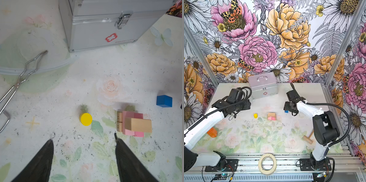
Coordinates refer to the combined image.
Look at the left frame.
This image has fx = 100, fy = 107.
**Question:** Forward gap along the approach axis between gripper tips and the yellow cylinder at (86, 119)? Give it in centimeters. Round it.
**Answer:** The yellow cylinder at (86, 119) is 14 centimeters ahead.

